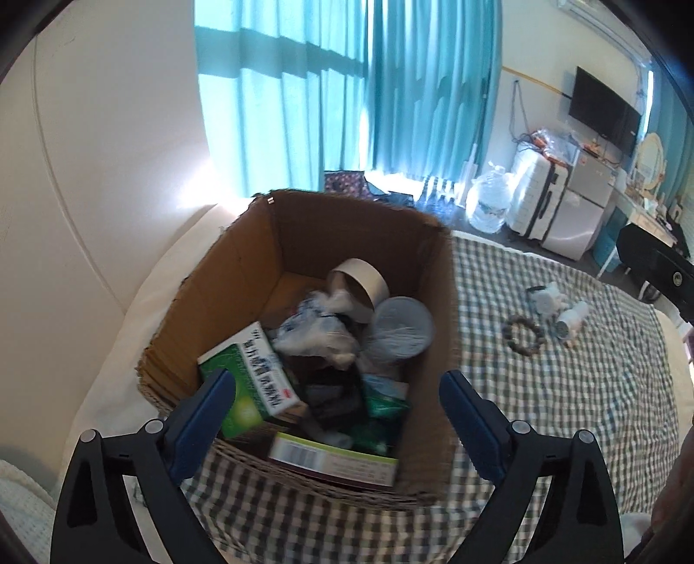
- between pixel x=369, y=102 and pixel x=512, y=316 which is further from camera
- pixel x=369, y=102
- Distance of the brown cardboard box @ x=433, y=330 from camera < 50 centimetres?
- yes
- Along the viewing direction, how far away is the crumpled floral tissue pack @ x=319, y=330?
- 24.5 centimetres
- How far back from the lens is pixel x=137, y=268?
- 36.4 centimetres
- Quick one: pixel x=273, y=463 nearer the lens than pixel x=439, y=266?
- yes
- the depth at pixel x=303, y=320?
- 26.1 centimetres
